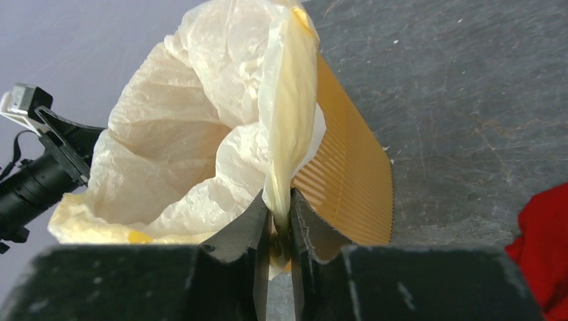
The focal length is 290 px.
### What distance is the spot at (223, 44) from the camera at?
Approx. 23.9 centimetres

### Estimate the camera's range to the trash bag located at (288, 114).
Approx. 12.8 centimetres

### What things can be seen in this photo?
A plastic bag, a ribbed yellow-brown bin, black gripper fingers, a black and white device, something red, and a grey surface.

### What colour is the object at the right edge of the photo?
Red.

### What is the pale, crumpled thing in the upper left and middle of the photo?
It is a thin plastic bag lining a bin.

